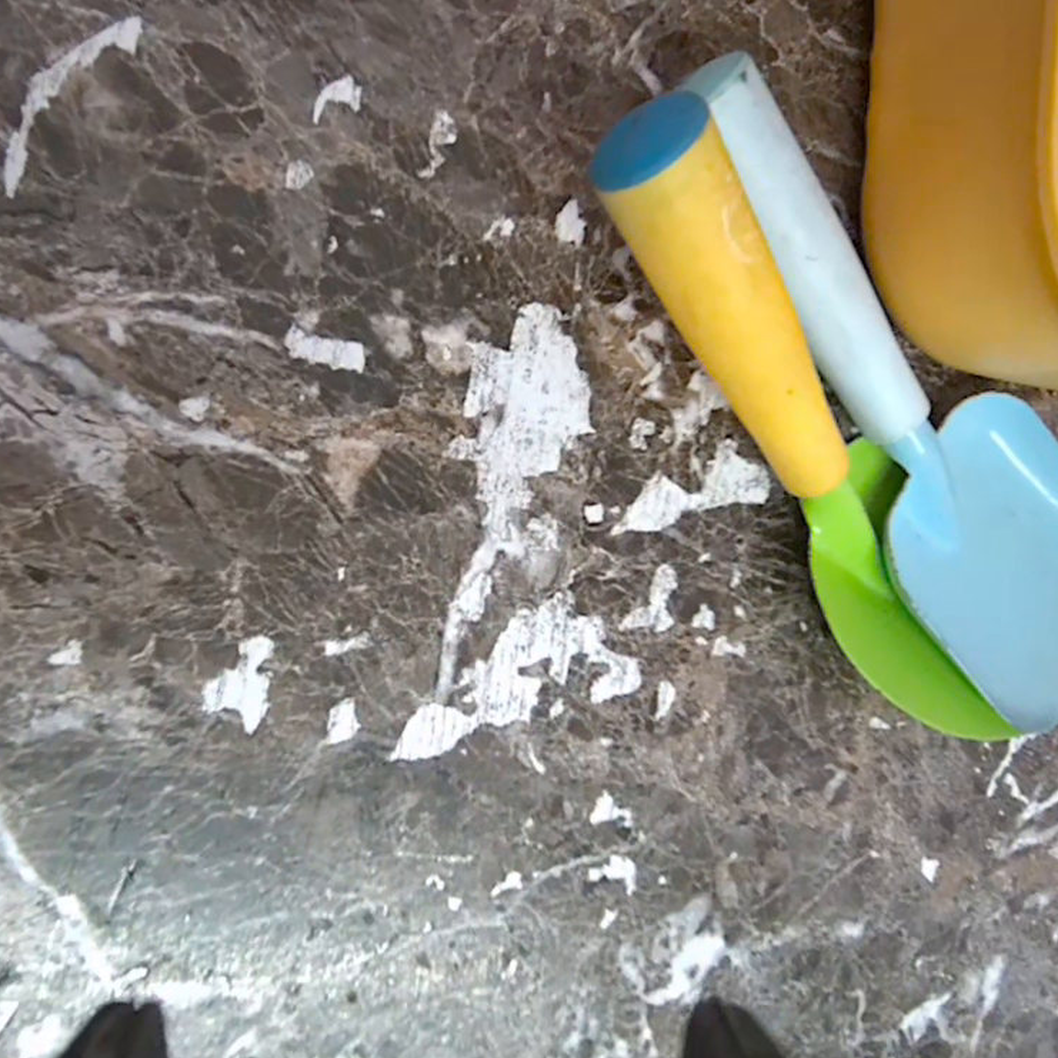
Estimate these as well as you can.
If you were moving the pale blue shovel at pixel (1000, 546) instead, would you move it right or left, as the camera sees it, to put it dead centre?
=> left
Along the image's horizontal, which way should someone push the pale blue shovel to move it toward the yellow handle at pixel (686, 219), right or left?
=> left
